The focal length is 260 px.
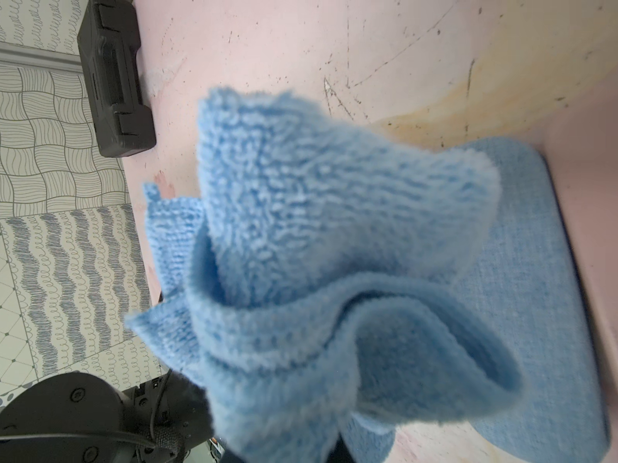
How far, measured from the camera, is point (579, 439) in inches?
5.25

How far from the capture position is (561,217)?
0.420 feet

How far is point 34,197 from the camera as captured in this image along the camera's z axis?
54.3cm

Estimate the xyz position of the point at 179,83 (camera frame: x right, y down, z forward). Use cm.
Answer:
(-19.9, -21.2, 37.6)

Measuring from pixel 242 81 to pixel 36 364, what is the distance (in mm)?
776

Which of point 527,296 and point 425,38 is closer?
point 527,296

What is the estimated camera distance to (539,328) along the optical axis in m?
0.135

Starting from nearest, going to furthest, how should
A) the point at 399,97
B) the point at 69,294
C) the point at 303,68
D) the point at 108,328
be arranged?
the point at 399,97 → the point at 303,68 → the point at 69,294 → the point at 108,328

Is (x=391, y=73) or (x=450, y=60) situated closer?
(x=450, y=60)

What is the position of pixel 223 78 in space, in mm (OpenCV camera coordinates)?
(-106, -175, 306)

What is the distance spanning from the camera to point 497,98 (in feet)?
0.509

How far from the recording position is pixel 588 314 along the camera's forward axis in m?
0.130

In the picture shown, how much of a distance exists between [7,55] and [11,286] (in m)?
0.484

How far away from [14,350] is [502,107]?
913mm

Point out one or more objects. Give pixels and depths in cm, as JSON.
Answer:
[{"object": "blue case", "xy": [536, 300], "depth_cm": 13.4}]

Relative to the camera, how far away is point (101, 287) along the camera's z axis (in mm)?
648

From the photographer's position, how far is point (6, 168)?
0.508 metres

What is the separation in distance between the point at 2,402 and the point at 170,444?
68.9 cm
